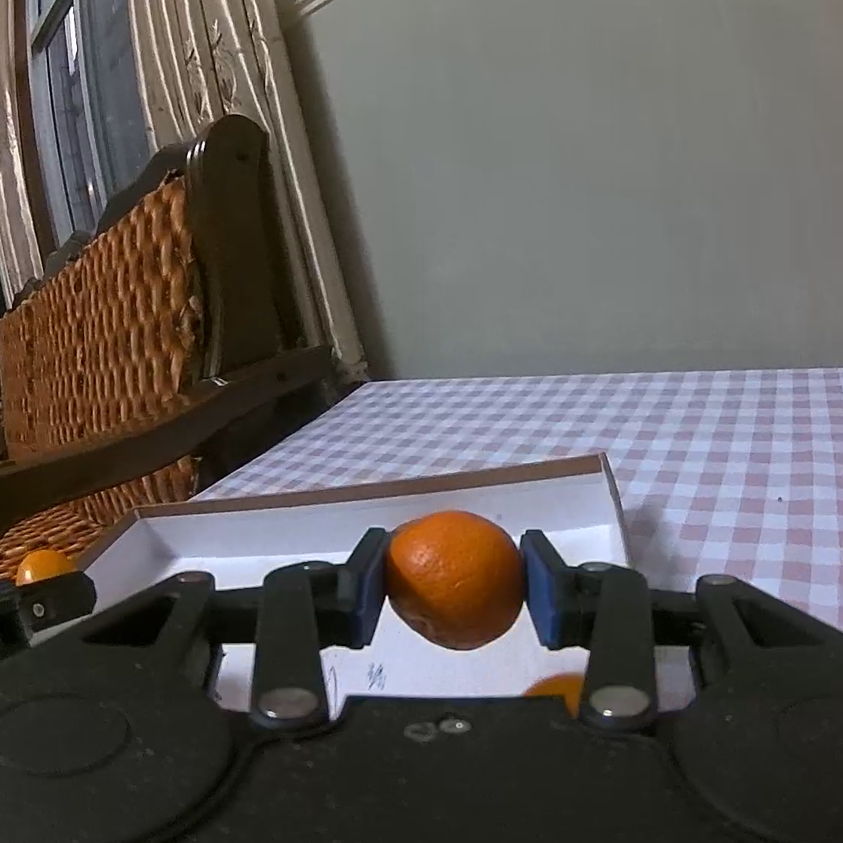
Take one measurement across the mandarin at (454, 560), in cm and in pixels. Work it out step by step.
Actual span ≈ 3.3 cm
Edges: (454, 510), (454, 650)
Apparent span = 650 − 510 = 140 px
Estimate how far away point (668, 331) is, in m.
0.54
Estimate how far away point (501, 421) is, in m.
0.50
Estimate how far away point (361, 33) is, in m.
0.59
